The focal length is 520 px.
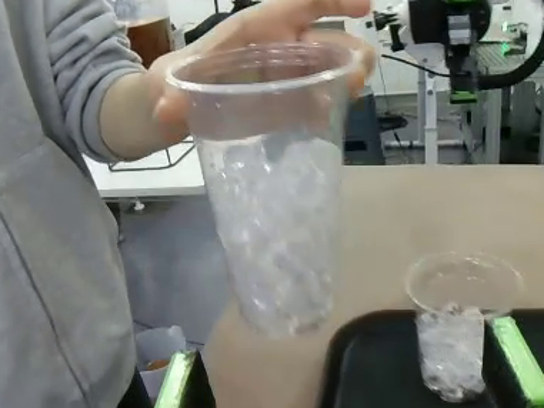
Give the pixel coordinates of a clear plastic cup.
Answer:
[274,193]

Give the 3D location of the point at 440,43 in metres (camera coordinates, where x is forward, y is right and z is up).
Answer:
(0.562, 0.195, 0.189)

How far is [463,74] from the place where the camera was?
18.81 inches

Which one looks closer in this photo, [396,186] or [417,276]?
[417,276]

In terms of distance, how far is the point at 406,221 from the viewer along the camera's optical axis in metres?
0.679

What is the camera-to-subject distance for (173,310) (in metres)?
2.035

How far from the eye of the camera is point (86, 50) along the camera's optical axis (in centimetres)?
46.4

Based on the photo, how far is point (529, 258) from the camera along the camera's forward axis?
56.2 cm

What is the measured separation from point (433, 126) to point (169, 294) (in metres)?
1.359

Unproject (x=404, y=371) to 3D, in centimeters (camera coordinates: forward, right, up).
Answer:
(43.9, 11.7, -15.2)

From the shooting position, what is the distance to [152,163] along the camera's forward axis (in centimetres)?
98.9

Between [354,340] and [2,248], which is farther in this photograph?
[354,340]

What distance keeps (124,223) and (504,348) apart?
112.61 inches

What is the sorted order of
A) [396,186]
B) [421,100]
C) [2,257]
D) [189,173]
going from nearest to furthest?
[2,257] → [396,186] → [189,173] → [421,100]

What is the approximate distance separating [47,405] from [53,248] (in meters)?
0.145

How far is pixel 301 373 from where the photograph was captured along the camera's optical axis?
46.1 cm

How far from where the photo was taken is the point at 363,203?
745mm

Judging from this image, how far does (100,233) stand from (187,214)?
2299mm
